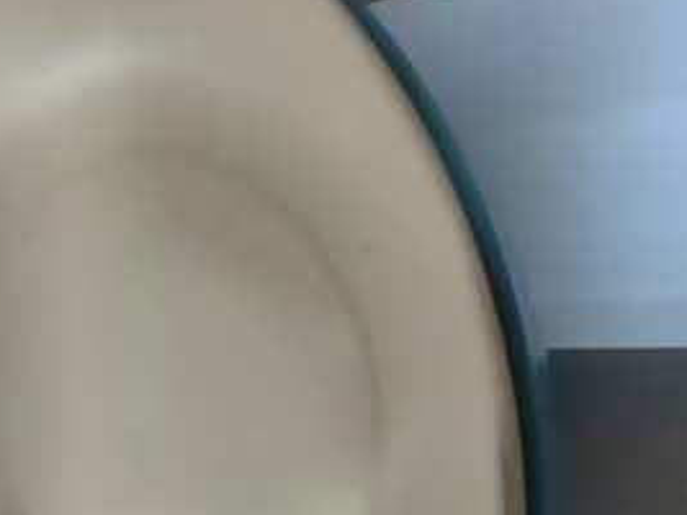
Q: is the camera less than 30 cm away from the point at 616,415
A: yes
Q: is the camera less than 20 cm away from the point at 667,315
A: yes
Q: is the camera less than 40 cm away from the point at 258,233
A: yes
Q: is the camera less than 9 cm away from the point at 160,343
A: no
